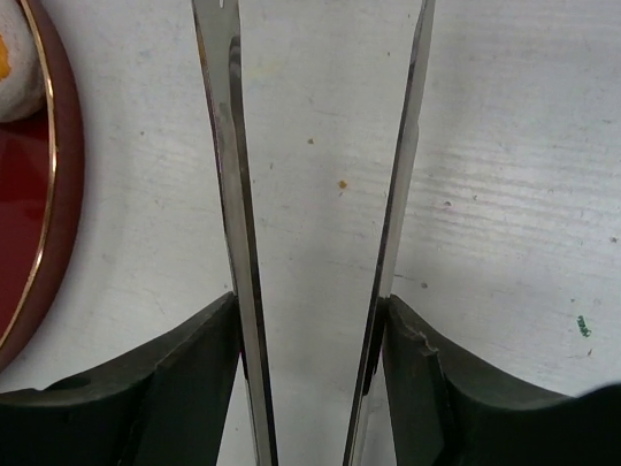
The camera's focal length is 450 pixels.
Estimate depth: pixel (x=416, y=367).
9.0 centimeters
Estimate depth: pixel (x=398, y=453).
11.1 centimeters
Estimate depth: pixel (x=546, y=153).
17.3 centimeters
